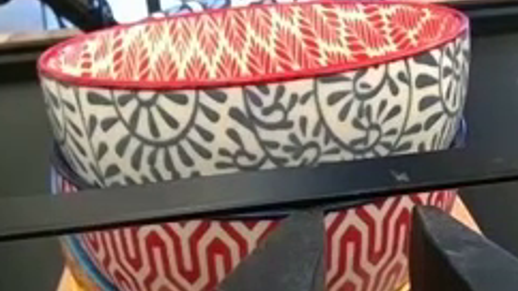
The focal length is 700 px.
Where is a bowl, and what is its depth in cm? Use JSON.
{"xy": [315, 82], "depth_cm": 15.5}
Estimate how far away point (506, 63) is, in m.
0.745
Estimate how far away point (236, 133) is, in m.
0.156
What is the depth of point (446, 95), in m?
0.176
